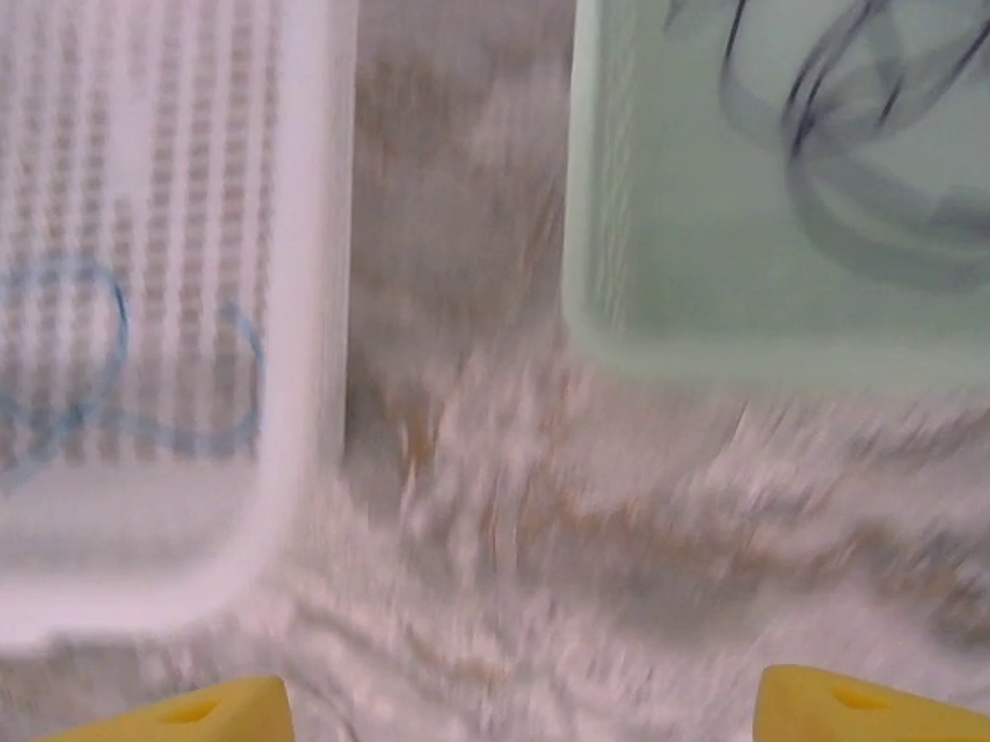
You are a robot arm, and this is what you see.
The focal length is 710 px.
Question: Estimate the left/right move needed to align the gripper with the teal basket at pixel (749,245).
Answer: 7.7 centimeters right.

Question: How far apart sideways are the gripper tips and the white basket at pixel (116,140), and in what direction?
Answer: It's 16.2 centimeters left.

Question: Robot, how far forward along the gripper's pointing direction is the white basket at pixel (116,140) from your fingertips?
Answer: About 24.0 centimeters, forward only.

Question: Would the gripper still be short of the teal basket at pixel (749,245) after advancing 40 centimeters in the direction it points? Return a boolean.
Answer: False

